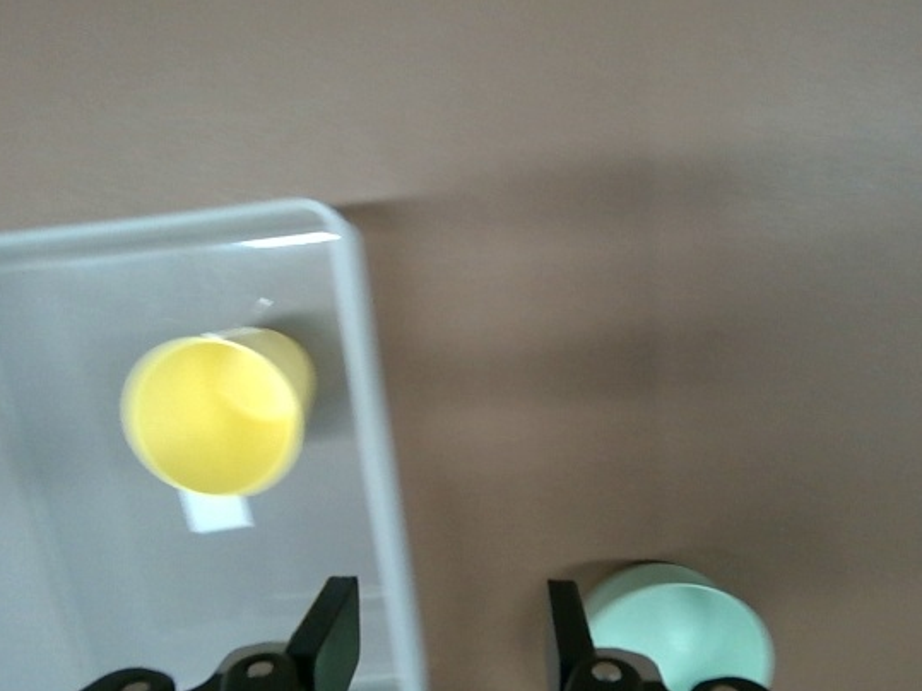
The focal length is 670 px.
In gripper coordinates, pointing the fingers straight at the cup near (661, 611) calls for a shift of 4.7 inches right and 4.3 inches down.
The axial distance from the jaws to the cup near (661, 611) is 10.3 inches.
